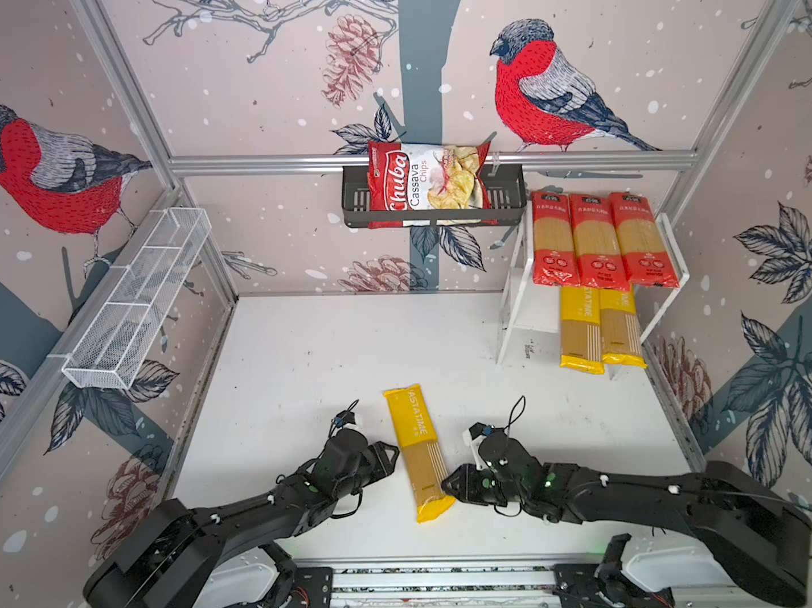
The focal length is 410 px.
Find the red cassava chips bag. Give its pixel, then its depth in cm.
(443, 177), 88.6 cm
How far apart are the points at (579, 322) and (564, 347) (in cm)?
8.5
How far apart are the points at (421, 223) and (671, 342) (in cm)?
71.8
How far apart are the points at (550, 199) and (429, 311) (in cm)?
48.4
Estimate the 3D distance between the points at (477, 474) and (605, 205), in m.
0.65
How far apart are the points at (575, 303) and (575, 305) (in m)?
0.007
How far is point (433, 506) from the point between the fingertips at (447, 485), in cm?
4.9
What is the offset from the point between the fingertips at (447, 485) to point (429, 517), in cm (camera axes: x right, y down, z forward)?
-3.6, 5.8, -1.4
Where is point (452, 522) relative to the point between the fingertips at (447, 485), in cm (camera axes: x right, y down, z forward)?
1.0, 7.0, -0.9
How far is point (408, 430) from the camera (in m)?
0.93
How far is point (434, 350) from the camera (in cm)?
109.6
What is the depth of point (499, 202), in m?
0.96
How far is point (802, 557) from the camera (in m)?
0.43
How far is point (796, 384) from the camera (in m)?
0.72
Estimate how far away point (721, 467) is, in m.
0.47
